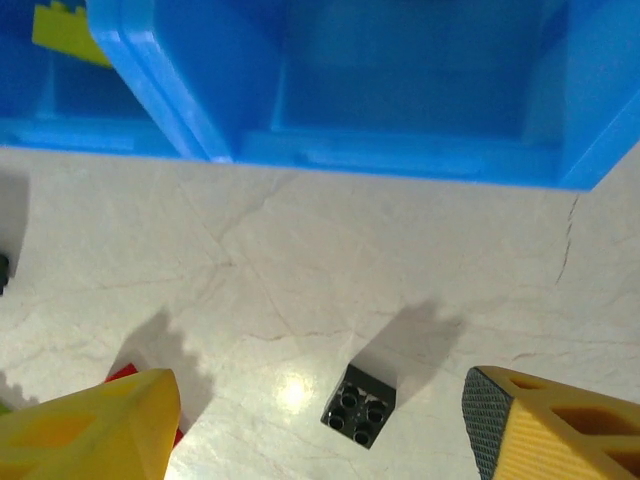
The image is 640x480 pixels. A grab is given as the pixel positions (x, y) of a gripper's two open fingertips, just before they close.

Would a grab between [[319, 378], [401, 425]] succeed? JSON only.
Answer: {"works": true}

